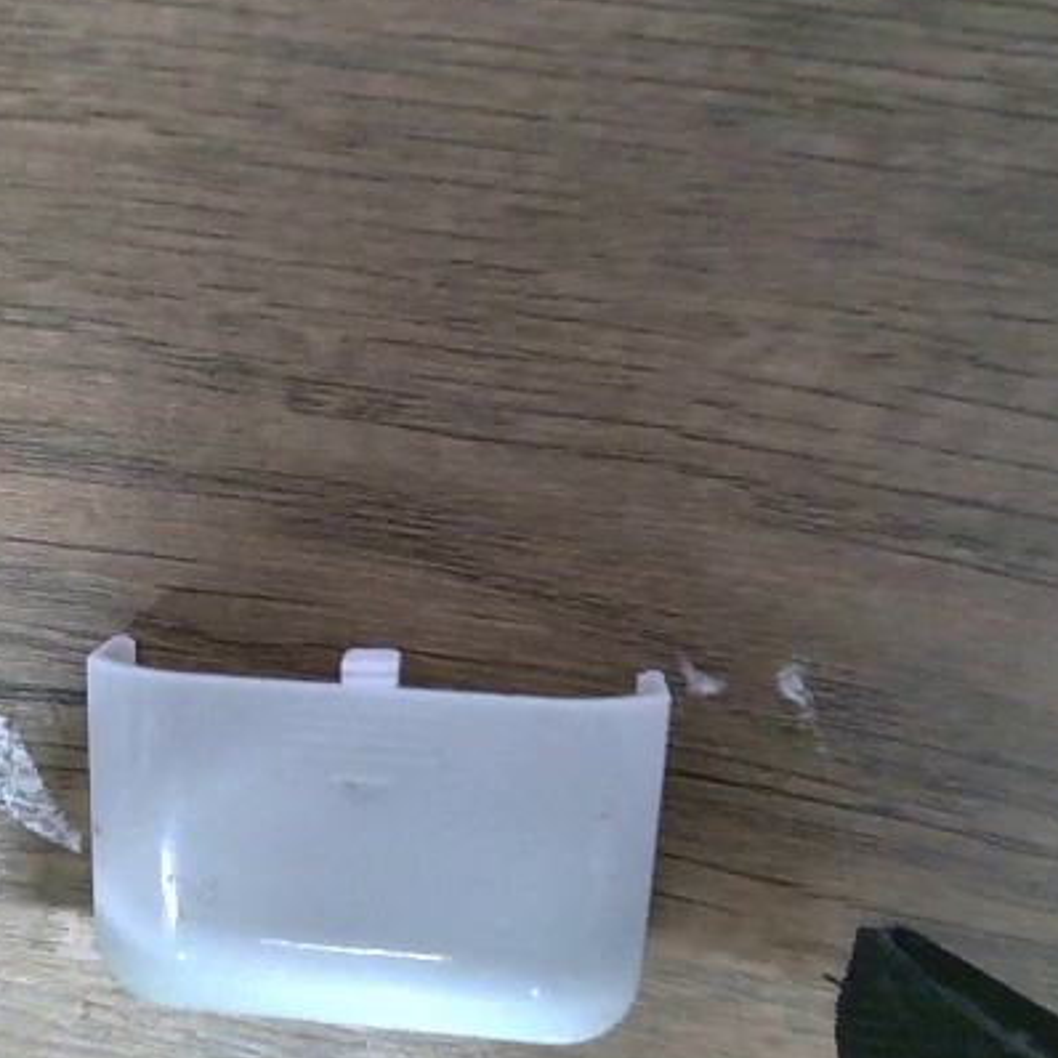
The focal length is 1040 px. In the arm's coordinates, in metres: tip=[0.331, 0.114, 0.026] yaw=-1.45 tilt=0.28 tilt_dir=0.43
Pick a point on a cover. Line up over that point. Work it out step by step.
Cover: pixel (376, 846)
Going straight down, the gripper lands at: (423, 983)
Gap right in the image ≈ -0.005 m
Gap up in the image ≈ 0.013 m
Image right, in the arm's axes = (cos(yaw), sin(yaw)) = (cos(-1.45), sin(-1.45)) = (0.121, -0.993)
Image up, in the arm's axes = (-sin(yaw), cos(yaw)) = (0.993, 0.121)
Move = gap right * image right + gap up * image up = -0.005 * (0.121, -0.993) + 0.013 * (0.993, 0.121) = (0.012, 0.007) m
Goal = tip + move = (0.331, 0.114) + (0.012, 0.007) = (0.343, 0.121) m
Length of the move = sqrt(0.012^2 + 0.007^2) = 0.014 m
Lined up before moving (within 0.02 m)? 0.014 < 0.02, so yes
